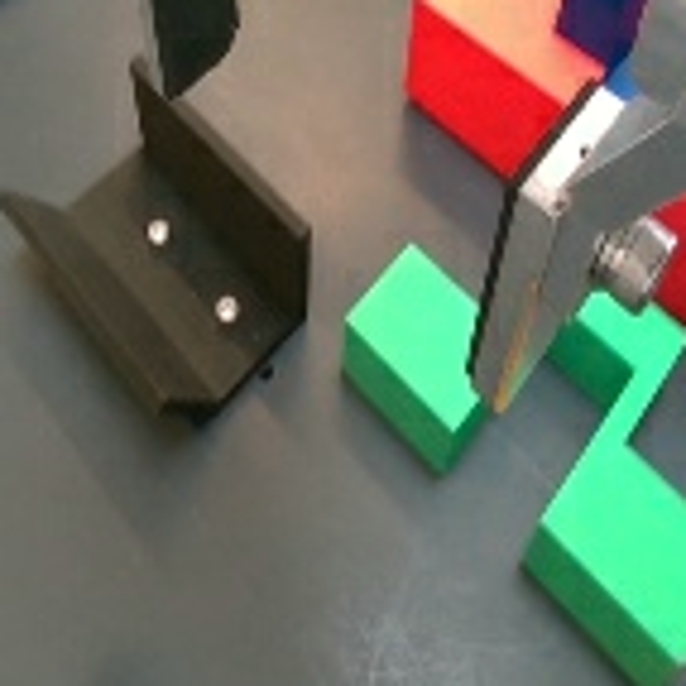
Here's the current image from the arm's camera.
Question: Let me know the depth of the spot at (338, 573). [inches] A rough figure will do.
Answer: 12 inches, roughly.

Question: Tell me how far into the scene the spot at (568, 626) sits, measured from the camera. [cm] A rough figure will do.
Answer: About 30 centimeters.

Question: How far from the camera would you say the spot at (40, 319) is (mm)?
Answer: Somewhere near 353 millimeters.

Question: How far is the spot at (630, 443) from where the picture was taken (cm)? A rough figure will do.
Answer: 34 centimeters or so.

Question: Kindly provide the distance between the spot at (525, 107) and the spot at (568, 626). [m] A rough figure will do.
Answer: Around 0.18 meters.

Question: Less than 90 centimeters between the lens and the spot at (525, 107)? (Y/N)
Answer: Y.

